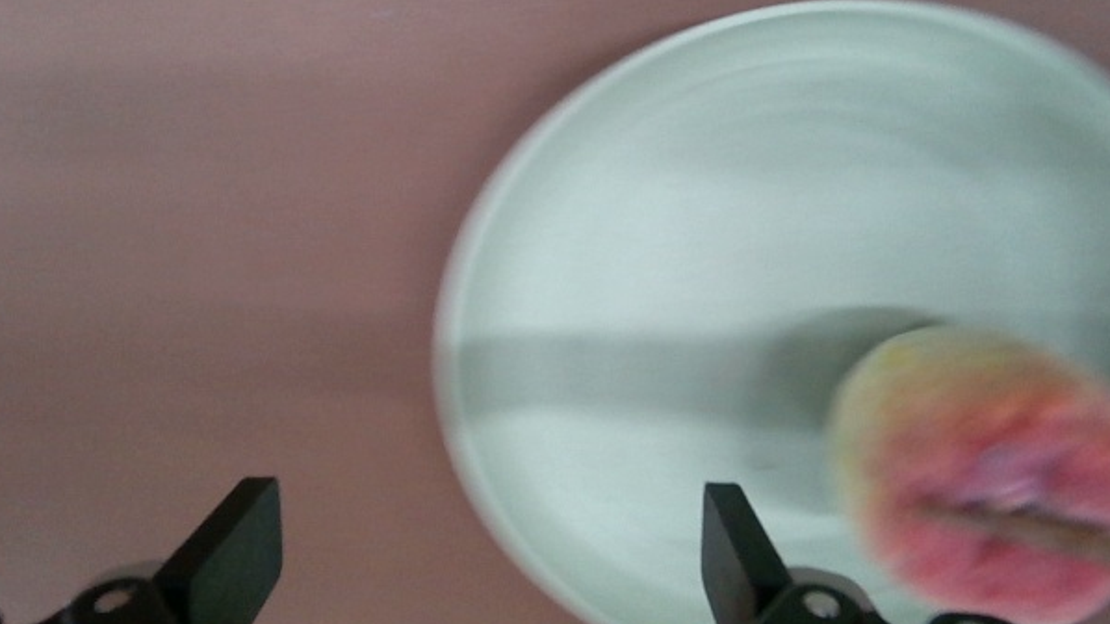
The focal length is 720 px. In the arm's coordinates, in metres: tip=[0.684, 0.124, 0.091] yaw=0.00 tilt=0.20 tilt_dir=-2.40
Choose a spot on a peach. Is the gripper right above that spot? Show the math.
Peach: pixel (986, 470)
Where the gripper would land: (546, 354)
Error right in the picture ≈ 0.115 m
Error up in the picture ≈ -0.001 m
Picture right, in the arm's axes = (cos(yaw), sin(yaw)) = (cos(0.00), sin(0.00)) = (1.000, 0.000)
Picture up, in the arm's axes = (-sin(yaw), cos(yaw)) = (0.000, 1.000)
Move = error right * picture right + error up * picture up = 0.115 * (1.000, 0.000) + (-0.001) * (0.000, 1.000) = (0.115, -0.001) m
Target = tip + move = (0.684, 0.124) + (0.115, -0.001) = (0.799, 0.123) m
Distance to move = sqrt(0.115^2 + (-0.001)^2) = 0.115 m
Lined up (within 0.02 m)? 0.115 >= 0.02, so no
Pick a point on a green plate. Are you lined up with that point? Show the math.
Green plate: pixel (726, 216)
Where the gripper would land: (546, 354)
Error right in the picture ≈ 0.057 m
Error up in the picture ≈ 0.048 m
Picture right, in the arm's axes = (cos(yaw), sin(yaw)) = (cos(0.00), sin(0.00)) = (1.000, 0.000)
Picture up, in the arm's axes = (-sin(yaw), cos(yaw)) = (0.000, 1.000)
Move = error right * picture right + error up * picture up = 0.057 * (1.000, 0.000) + 0.048 * (0.000, 1.000) = (0.057, 0.048) m
Target = tip + move = (0.684, 0.124) + (0.057, 0.048) = (0.741, 0.172) m
Distance to move = sqrt(0.057^2 + 0.048^2) = 0.075 m
Lined up (within 0.02 m)? 0.075 >= 0.02, so no
